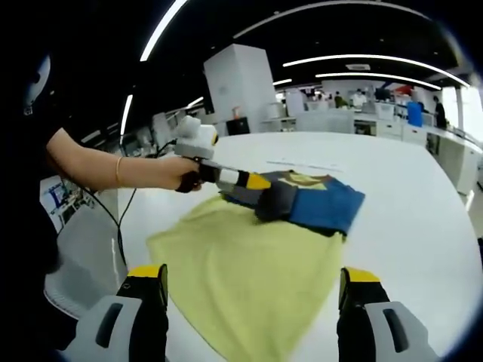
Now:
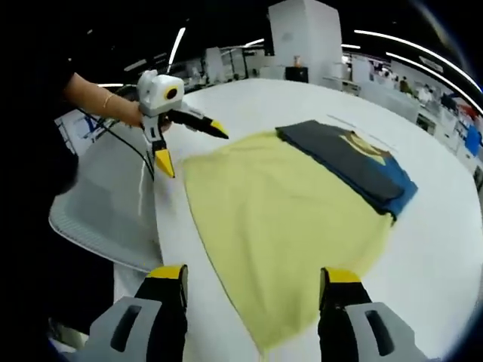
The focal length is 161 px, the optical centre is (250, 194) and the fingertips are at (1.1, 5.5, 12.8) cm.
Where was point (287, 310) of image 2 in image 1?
[264, 348]
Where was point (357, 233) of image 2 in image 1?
[309, 261]
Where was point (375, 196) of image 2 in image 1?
[320, 222]
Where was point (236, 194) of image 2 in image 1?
[196, 259]
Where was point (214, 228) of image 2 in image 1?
[183, 291]
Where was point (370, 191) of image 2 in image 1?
[314, 219]
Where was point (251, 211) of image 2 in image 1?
[211, 271]
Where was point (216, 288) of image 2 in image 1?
[197, 340]
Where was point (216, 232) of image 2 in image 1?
[185, 295]
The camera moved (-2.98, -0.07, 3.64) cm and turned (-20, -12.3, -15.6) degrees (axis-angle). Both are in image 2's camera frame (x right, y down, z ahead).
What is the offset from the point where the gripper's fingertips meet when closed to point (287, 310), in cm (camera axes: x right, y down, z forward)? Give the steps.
Same point in image 1: (264, 348)
Lens distortion: too large to triangulate
Estimated depth ≈ 12.4 cm
Right of the camera ≈ 3.6 cm
Down from the camera ≈ 11.4 cm
Offset = (right, down, depth) - fingertips = (3.6, 11.4, 12.4) - (1.1, 5.5, 12.8) = (2.5, 5.9, -0.4) cm
Is that point where the fingertips would close? no
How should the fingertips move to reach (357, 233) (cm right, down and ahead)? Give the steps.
Same point in image 1: (309, 261)
Lens distortion: too large to triangulate
Estimated depth ≈ 16.9 cm
Right of the camera ≈ 13.8 cm
Down from the camera ≈ 5.1 cm
Offset = (right, down, depth) - fingertips = (13.8, 5.1, 16.9) - (1.1, 5.5, 12.8) = (12.7, -0.4, 4.1) cm
Is that point where the fingertips would close? no
